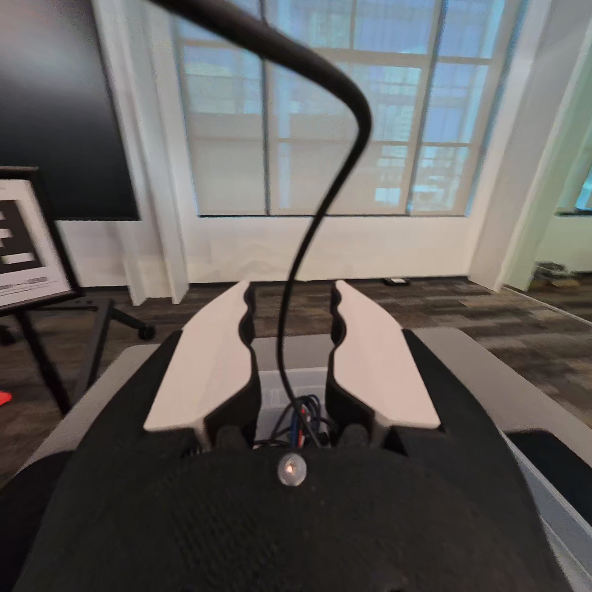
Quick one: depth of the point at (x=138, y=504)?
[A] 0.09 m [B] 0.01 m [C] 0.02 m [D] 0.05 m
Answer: [D]
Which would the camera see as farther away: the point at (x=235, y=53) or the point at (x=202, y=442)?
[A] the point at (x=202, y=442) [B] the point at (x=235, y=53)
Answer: [B]
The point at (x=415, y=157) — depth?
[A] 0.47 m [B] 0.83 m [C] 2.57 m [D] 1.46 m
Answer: [C]
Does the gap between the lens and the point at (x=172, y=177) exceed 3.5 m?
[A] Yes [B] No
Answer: [B]
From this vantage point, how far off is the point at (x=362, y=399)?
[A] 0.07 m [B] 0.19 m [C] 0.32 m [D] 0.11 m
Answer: [A]
